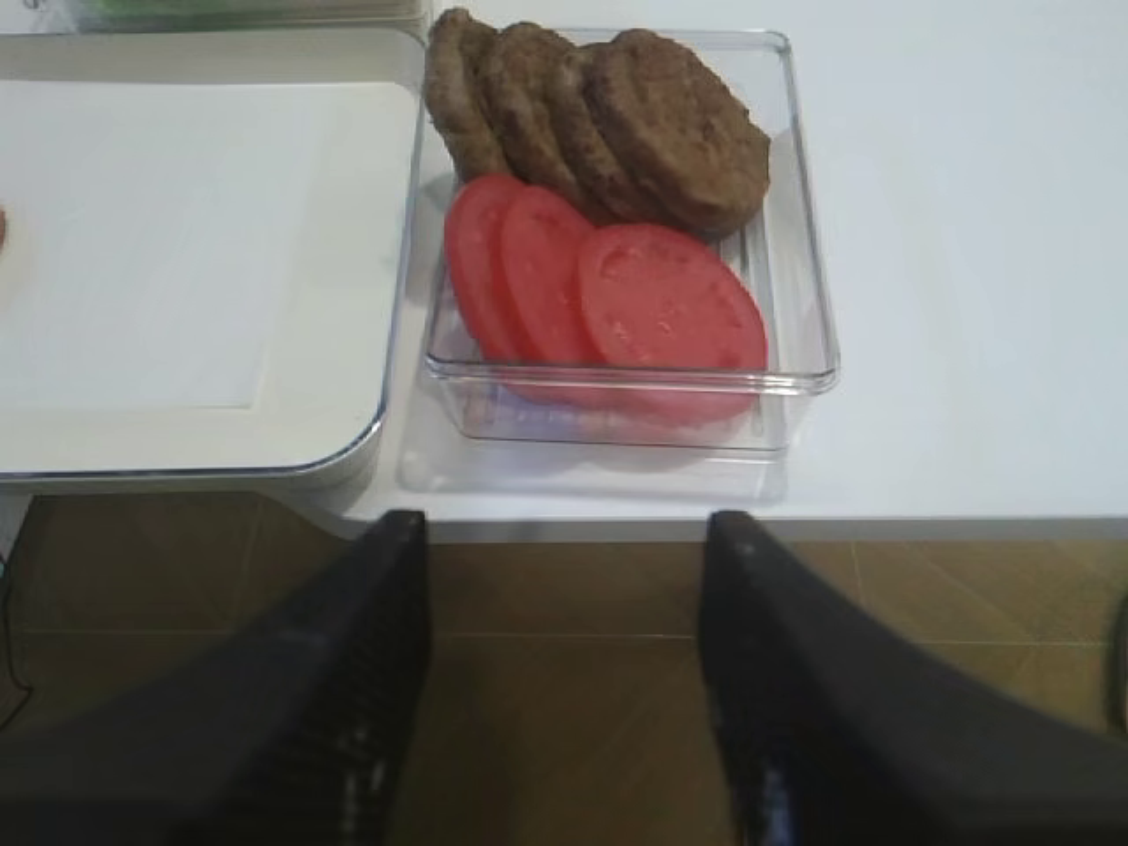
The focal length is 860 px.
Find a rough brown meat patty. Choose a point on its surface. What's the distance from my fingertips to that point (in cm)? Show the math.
Where the fingertips would meet: pixel (565, 572), depth ≈ 12.2 cm
Rough brown meat patty: pixel (672, 122), depth ≈ 34.0 cm
Ahead = object depth - fingertip depth = 34.0 - 12.2 = 21.8 cm
Right of the fingertips ≈ 4.1 cm
Down from the fingertips ≈ -13.3 cm
Total distance = √(ahead² + right² + down²) = √(21.8² + 4.1² + (-13.3)²) = 25.9 cm
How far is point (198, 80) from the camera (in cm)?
43.3
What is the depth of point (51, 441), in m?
0.312
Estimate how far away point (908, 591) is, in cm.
111.1
